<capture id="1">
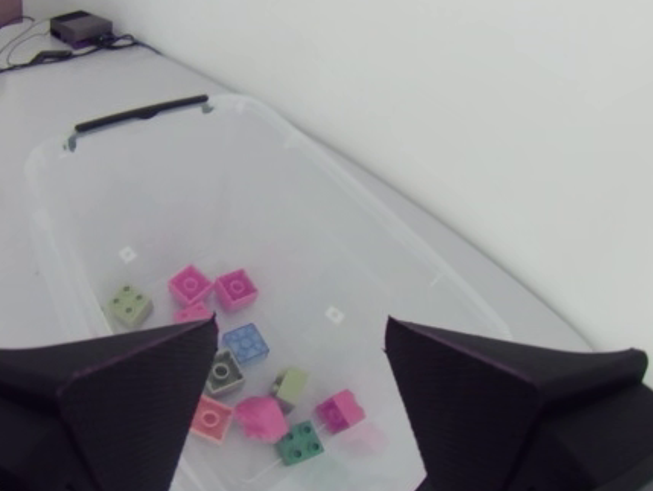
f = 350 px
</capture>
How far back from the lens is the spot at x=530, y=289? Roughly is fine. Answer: 52 cm
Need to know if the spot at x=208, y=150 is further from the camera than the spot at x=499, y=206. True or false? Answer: false
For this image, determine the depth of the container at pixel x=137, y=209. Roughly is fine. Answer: 27 cm
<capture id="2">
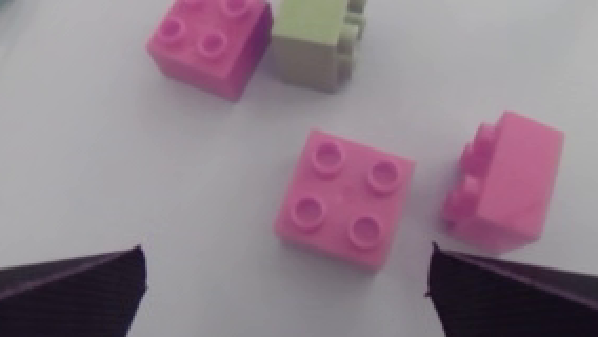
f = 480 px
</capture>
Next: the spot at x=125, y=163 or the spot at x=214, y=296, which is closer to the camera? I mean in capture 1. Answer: the spot at x=125, y=163
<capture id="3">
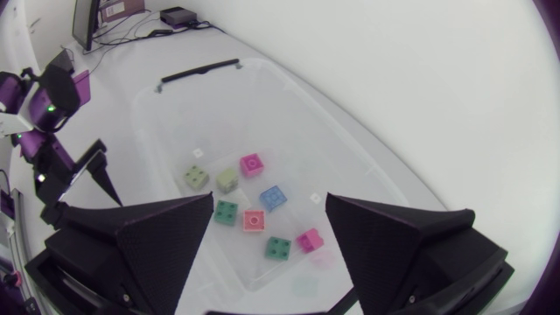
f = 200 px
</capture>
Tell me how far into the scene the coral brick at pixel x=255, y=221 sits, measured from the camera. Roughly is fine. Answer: 28 cm
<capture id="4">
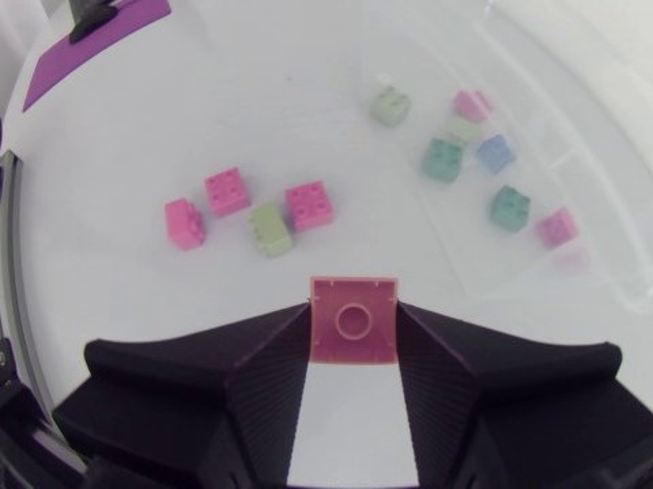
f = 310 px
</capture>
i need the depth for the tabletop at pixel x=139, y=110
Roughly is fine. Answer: 30 cm
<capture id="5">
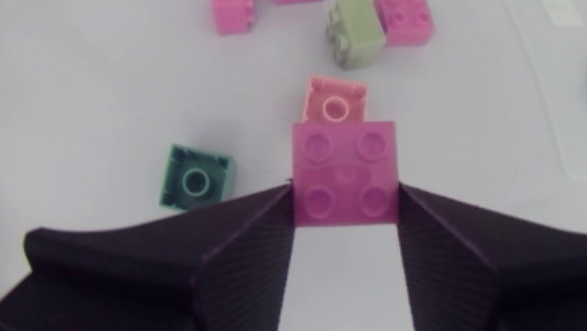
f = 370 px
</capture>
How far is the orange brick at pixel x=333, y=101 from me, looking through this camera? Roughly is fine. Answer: 19 cm
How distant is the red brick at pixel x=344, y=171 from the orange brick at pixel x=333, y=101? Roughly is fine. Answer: 9 cm
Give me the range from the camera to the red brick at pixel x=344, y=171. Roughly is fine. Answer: 10 cm
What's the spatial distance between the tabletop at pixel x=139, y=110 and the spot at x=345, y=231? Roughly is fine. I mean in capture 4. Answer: 29 cm
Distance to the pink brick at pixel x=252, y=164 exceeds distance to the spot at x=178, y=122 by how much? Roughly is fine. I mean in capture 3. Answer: 9 cm
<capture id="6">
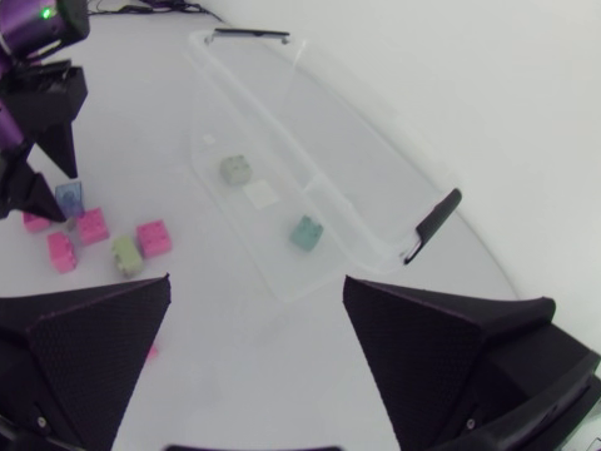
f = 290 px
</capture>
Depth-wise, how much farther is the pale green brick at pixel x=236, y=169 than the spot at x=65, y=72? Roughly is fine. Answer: 23 cm
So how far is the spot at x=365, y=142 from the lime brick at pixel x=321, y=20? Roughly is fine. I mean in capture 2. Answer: 4 cm
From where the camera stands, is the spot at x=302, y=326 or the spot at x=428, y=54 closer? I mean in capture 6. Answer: the spot at x=302, y=326
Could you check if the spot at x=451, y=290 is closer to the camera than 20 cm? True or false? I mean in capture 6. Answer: false
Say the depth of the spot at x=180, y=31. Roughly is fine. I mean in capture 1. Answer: 60 cm
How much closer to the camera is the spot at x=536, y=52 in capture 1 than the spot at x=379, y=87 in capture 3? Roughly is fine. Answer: 9 cm
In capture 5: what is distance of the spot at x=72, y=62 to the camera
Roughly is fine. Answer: 21 cm
